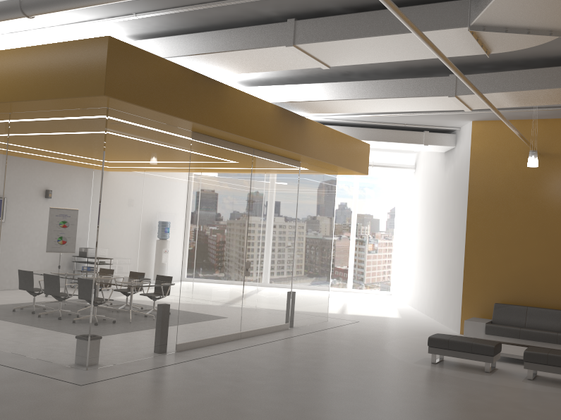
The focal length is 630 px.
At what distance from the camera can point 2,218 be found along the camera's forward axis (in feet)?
28.6

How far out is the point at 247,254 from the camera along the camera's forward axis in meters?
10.8

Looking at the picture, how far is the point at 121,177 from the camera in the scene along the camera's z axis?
26.6 ft

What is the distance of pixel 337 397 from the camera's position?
23.9 ft

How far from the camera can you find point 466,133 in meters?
13.6

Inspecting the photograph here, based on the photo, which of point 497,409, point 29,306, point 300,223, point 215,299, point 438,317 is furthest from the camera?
point 438,317

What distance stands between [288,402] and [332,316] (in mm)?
7662

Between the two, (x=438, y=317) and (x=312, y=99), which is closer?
(x=312, y=99)

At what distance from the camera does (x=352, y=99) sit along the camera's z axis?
32.3 ft

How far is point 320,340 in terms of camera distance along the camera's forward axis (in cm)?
1109

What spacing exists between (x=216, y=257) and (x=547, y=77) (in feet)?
18.1

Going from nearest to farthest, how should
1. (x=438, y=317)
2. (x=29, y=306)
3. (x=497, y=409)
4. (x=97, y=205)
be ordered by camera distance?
(x=497, y=409) < (x=97, y=205) < (x=29, y=306) < (x=438, y=317)

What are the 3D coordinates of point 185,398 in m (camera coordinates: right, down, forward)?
(-1.02, 2.04, 6.79)

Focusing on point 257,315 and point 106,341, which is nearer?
point 106,341

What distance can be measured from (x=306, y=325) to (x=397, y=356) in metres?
3.03

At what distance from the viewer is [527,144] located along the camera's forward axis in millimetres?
11251

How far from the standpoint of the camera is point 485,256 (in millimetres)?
12912

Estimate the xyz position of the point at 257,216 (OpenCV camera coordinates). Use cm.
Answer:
(-41, 12, 1102)

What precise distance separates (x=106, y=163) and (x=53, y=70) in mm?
1281

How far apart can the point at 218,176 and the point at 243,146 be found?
2.85ft

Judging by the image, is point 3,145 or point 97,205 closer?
point 97,205

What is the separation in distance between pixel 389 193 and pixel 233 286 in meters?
11.8

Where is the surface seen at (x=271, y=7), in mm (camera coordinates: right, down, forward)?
(-108, -2385, 7352)
